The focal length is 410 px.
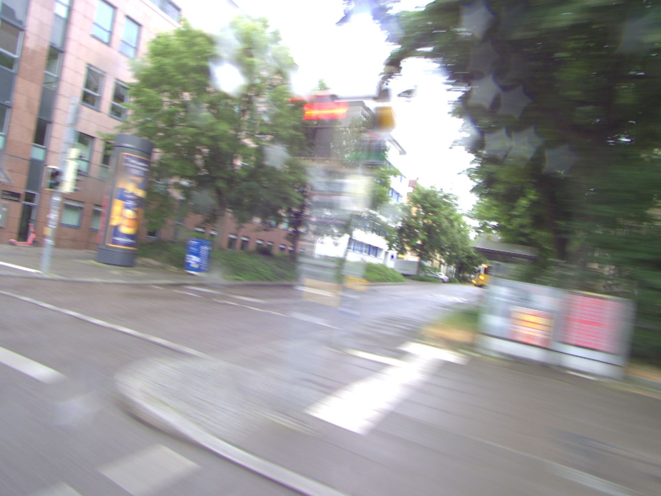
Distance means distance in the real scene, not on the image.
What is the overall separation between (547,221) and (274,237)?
22469 mm

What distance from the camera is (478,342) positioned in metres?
7.95

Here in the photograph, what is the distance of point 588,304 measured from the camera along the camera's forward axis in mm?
7326

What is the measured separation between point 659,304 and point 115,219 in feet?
52.1

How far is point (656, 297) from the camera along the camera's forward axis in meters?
6.97

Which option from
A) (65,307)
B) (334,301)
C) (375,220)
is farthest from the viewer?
(375,220)

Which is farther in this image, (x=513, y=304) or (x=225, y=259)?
(x=225, y=259)

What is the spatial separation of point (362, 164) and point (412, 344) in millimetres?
5060

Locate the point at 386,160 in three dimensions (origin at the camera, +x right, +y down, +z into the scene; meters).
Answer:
(0.48, -0.73, 3.56)

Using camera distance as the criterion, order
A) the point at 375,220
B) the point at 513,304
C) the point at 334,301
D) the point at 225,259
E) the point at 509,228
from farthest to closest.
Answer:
the point at 509,228
the point at 375,220
the point at 225,259
the point at 334,301
the point at 513,304

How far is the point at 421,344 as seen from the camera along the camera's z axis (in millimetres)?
8109

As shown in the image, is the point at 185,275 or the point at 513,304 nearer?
the point at 513,304

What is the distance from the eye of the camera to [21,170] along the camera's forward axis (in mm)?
18079

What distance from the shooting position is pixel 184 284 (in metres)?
13.0

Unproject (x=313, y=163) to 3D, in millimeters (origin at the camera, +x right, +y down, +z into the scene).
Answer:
(-145, -695, 3487)

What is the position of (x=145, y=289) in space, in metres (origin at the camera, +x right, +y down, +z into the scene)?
(-4.98, 1.06, 10.76)

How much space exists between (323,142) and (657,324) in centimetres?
633

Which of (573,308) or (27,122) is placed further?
(27,122)

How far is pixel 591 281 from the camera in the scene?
25.1 ft

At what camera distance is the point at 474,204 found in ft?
110

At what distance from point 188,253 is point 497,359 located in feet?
43.3

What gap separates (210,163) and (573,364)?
53.1 ft

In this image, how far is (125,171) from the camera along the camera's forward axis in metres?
15.2
